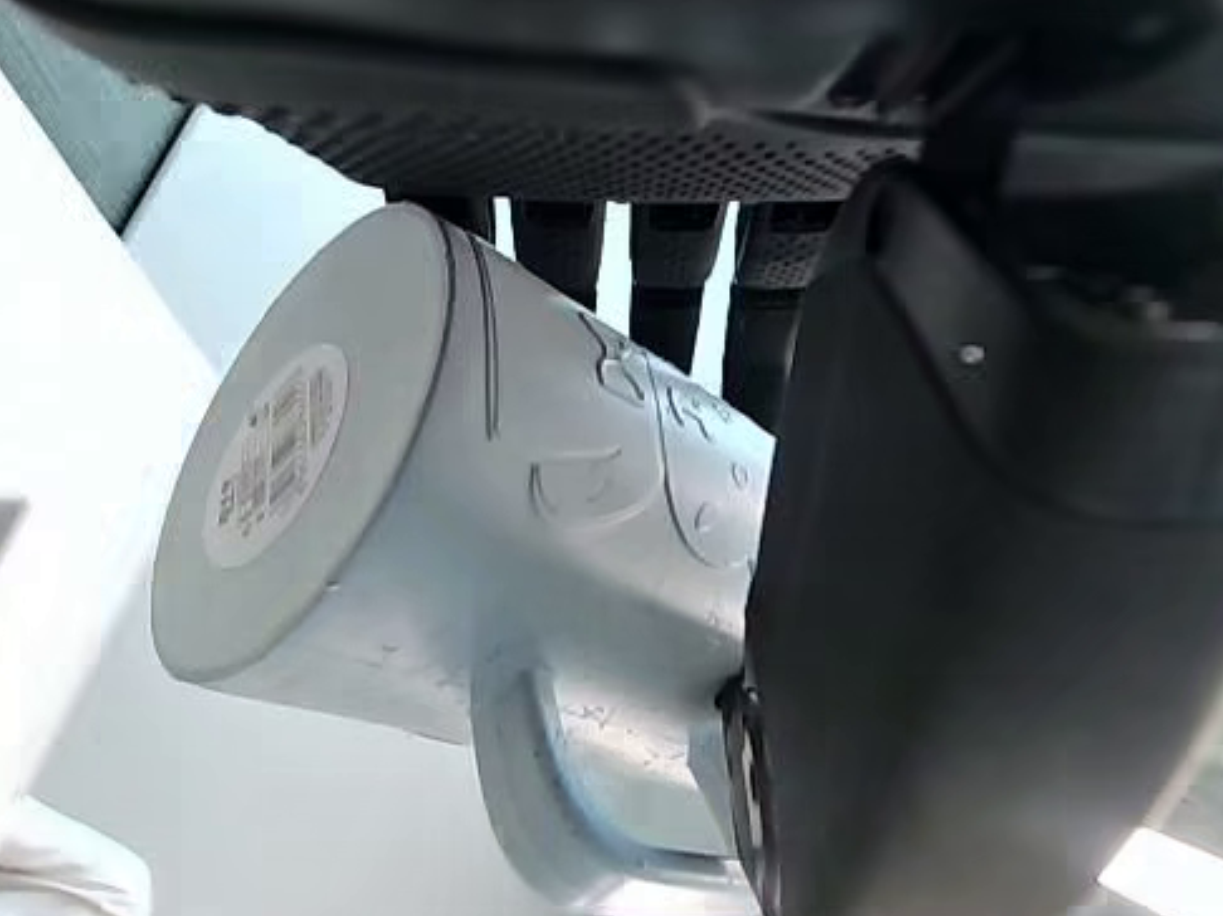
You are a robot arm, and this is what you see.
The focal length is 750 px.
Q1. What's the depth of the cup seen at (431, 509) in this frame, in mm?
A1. 74 millimetres

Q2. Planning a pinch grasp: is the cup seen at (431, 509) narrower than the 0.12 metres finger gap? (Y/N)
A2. Y

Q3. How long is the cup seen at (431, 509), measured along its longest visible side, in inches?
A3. 3.1 inches

